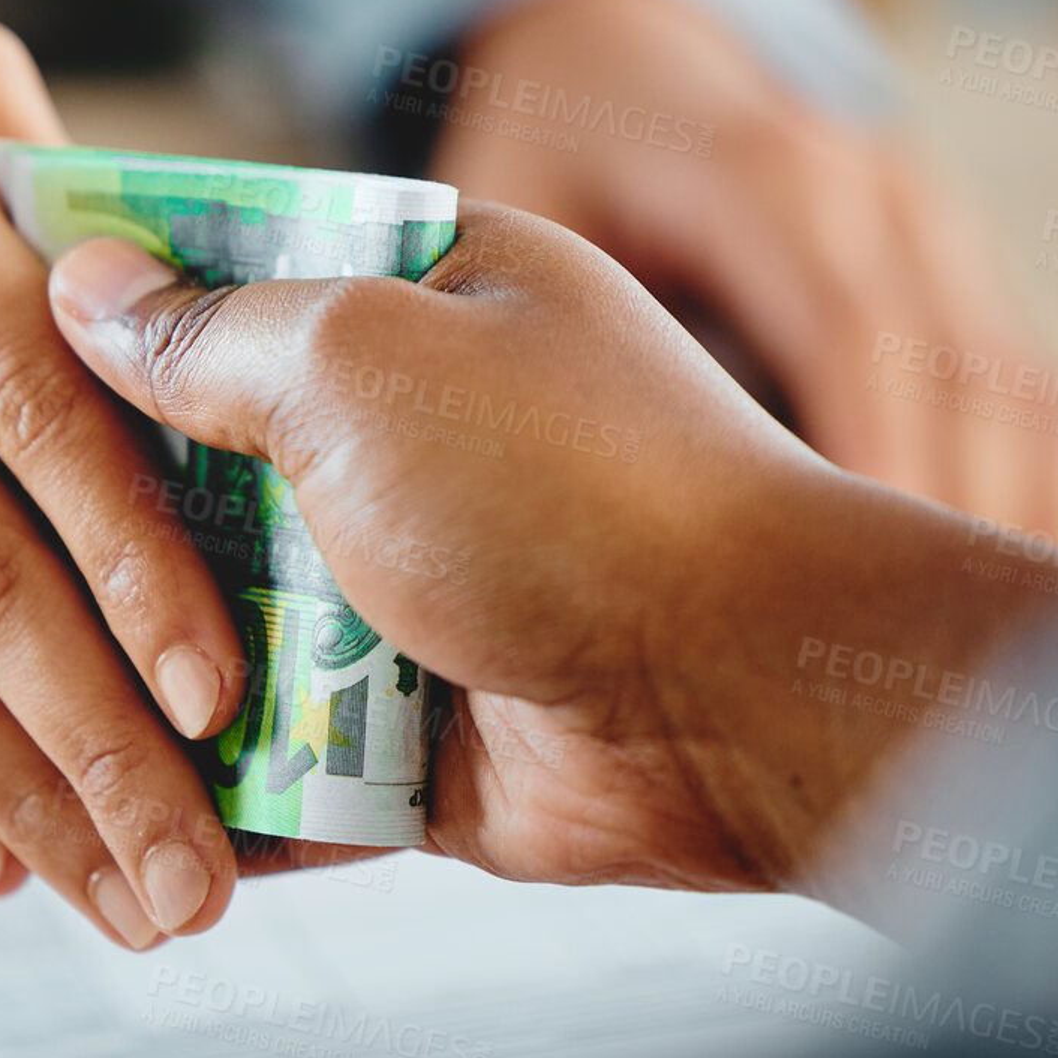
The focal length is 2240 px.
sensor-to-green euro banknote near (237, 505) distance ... 26cm.
